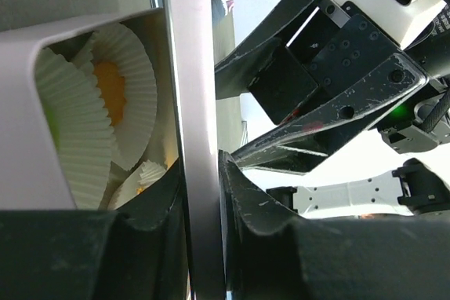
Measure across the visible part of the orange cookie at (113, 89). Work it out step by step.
True size ≈ 3.5 cm
Edges: (103, 61), (123, 115)
Apparent size = √((123 - 103)² + (115 - 61)²) = 58 px
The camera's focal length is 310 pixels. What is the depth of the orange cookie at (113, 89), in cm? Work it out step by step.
Distance = focal length × true size / apparent size = 310 × 3.5 / 58 = 18.7 cm
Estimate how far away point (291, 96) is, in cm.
23.1
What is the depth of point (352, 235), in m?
0.032
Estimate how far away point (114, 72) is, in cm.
17.9
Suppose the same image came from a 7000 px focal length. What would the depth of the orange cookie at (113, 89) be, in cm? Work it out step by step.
Distance = focal length × true size / apparent size = 7000 × 3.5 / 58 = 422.4 cm
